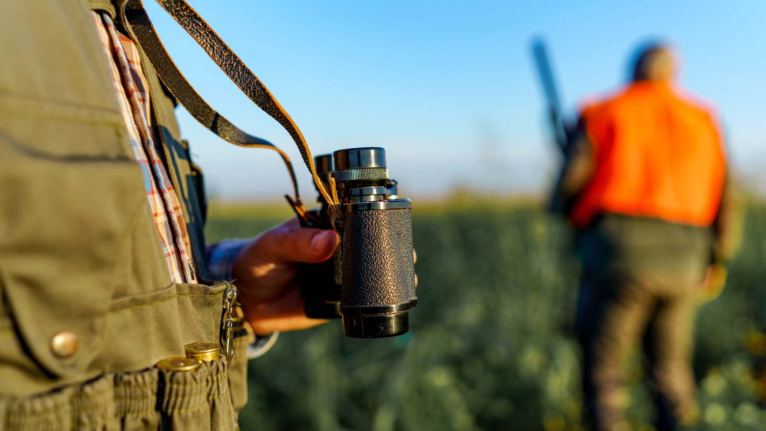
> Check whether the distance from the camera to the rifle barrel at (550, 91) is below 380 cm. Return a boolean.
true
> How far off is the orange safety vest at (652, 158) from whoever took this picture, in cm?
about 224.1 cm
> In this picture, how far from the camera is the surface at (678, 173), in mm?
about 2218 mm
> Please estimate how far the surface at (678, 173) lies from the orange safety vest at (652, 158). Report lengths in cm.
about 10.4 cm
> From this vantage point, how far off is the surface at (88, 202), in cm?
about 50.8 cm
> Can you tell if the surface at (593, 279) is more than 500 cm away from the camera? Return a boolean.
false
